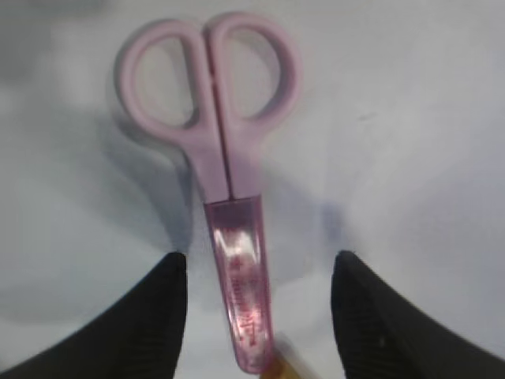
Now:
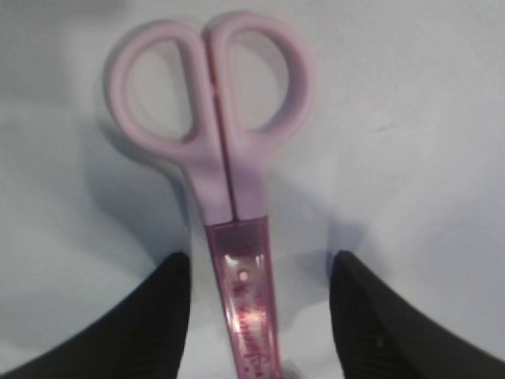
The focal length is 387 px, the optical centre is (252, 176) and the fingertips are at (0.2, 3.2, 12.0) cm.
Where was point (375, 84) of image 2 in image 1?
[359, 77]
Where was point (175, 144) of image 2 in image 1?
[178, 130]
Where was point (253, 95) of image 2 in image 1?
[248, 85]
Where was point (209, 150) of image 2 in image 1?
[208, 135]
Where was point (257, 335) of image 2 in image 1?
[251, 306]
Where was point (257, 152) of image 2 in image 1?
[251, 137]
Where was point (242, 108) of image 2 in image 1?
[238, 97]
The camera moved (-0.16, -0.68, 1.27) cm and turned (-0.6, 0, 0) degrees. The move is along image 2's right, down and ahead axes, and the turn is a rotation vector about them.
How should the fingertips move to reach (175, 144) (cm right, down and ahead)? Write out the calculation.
Match in image 1: (178, 130)
Lens distortion: small
Without the rotation = (178, 130) rotated by (0.6, 0, 0) degrees = (178, 126)
Parallax in y = 126 - 144 = -18 px
Pixels from centre = 126 - 176 = -50 px
Depth = (focal length * move down - pixels from centre * move ahead) / parallax = (387 * (-0.68) - (-50) * 1.27) / (-18) = (-263.16 - (-63.5)) / (-18) = -199.66 / (-18) = 11.1 cm
Right of the camera = (x - centre x) * depth / focal length = (175 - 252) * 11.1 / 387 = -2.2 cm
Down from the camera = (y - centre y) * depth / focal length = (144 - 176) * 11.1 / 387 = -0.9 cm
From the fingertips = (right, down, depth) - fingertips = (-2.2, -0.9, 11.1) - (0.2, 3.2, 12.0) = (-2.4, -4.1, -0.9) cm
Is that point where the fingertips would close? no
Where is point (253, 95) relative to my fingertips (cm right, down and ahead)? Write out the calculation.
Match in image 1: (248, 85)
Lens distortion: small
Without the rotation = (248, 85) rotated by (0.6, 0, 0) degrees = (248, 81)
Parallax in y = 81 - 95 = -14 px
Pixels from centre = 81 - 176 = -95 px
Depth = (focal length * move down - pixels from centre * move ahead) / parallax = (387 * (-0.68) - (-95) * 1.27) / (-14) = (-263.16 - (-120.65)) / (-14) = -142.51 / (-14) = 10.2 cm
Right of the camera = (x - centre x) * depth / focal length = (253 - 252) * 10.2 / 387 = 0.0 cm
Down from the camera = (y - centre y) * depth / focal length = (95 - 176) * 10.2 / 387 = -2.1 cm
From the fingertips = (right, down, depth) - fingertips = (0.0, -2.1, 10.2) - (0.2, 3.2, 12.0) = (-0.2, -5.3, -1.8) cm
Is that point where the fingertips would close? no
